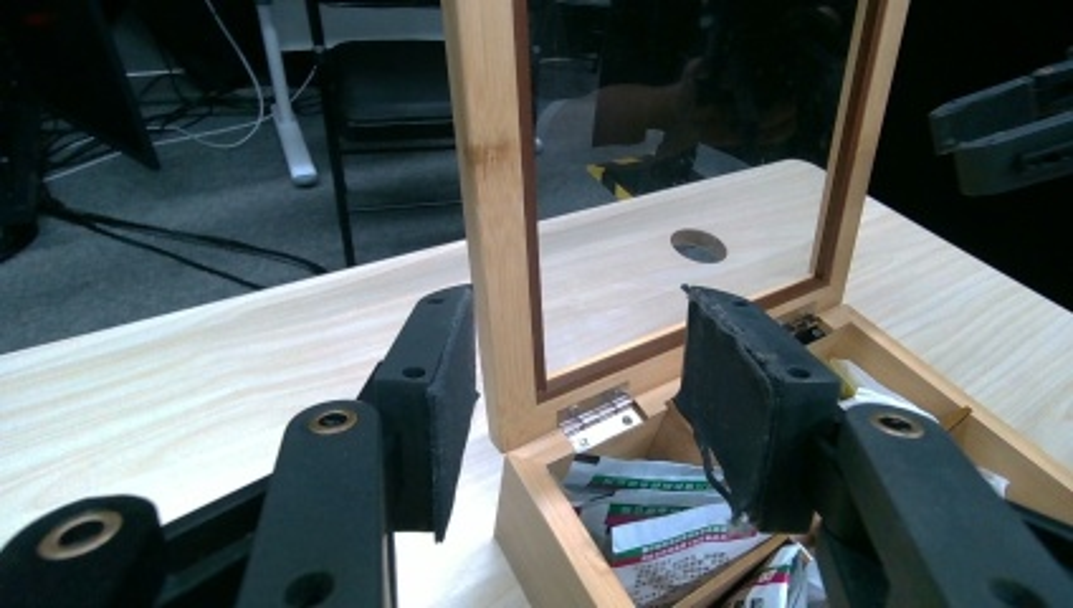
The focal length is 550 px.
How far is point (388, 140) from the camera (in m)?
1.105
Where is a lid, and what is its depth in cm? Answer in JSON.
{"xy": [656, 117], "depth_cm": 21.5}
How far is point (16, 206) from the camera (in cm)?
120.0
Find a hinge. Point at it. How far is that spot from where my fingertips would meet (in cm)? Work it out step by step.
Where the fingertips would meet: at (583, 340), depth ≈ 11.4 cm
Hinge: at (593, 421), depth ≈ 23.9 cm
Ahead = object depth - fingertip depth = 23.9 - 11.4 = 12.5 cm
Right of the fingertips ≈ 1.5 cm
Down from the fingertips ≈ 4.4 cm
Distance = √(ahead² + right² + down²) = √(12.5² + 1.5² + 4.4²) = 13.3 cm
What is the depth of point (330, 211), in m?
1.506
